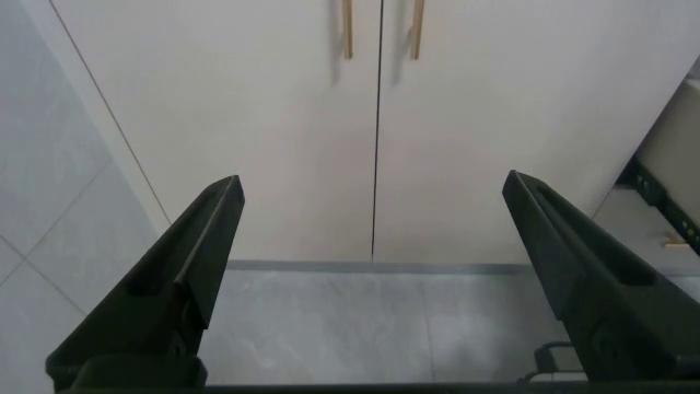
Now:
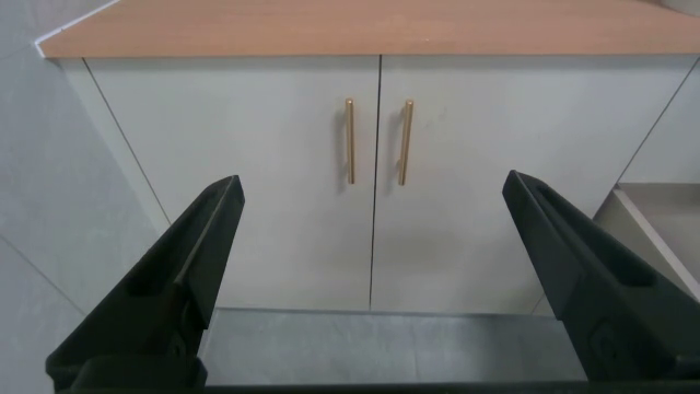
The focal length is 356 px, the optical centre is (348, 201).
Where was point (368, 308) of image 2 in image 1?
[369, 258]
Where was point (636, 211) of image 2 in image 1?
out of view
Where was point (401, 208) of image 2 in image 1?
[413, 108]
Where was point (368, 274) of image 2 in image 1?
[370, 210]
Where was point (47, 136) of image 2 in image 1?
out of view
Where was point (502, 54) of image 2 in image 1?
out of view
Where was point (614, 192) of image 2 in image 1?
[685, 80]
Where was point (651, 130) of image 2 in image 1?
out of view
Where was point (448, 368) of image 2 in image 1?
[465, 330]
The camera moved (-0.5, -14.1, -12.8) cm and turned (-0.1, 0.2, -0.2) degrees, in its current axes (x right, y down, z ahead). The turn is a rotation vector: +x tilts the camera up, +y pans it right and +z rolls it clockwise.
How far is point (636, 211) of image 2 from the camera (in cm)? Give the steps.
Match in image 1: out of view, so can't triangulate
Estimated depth ~ 54.6 cm
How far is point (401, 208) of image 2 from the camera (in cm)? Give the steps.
Match in image 1: (413, 108)
Lens distortion: small
Corrected for the turn = (413, 108) rotated by (0.1, -0.2, 0.2) degrees = (412, 108)
Shift in y = 108 - 208 = -100 px
Pixels from centre = 108 - 201 = -93 px
Depth = (focal length * move down - pixels from centre * move ahead) / shift = (356 * (-14.1) - (-93) * (-12.8)) / (-100) = (-5019.6 - 1190.4) / (-100) = -6210 / (-100) = 62.1 cm
